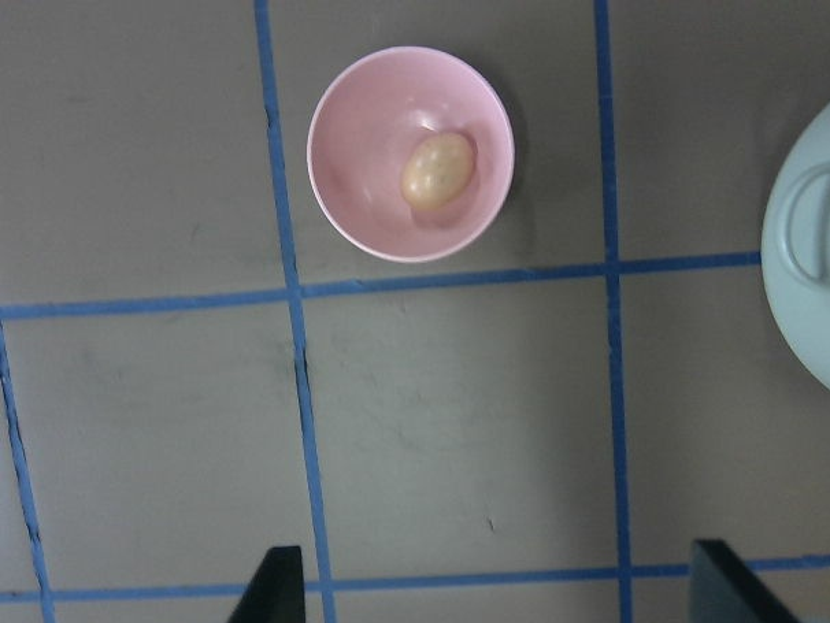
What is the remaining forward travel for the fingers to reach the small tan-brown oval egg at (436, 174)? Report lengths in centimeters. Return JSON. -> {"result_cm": 28}
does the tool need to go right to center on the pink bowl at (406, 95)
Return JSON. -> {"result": false}
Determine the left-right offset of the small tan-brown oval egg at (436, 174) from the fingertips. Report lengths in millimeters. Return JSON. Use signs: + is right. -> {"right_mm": -16}
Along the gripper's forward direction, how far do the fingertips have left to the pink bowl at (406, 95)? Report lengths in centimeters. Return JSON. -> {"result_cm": 29}
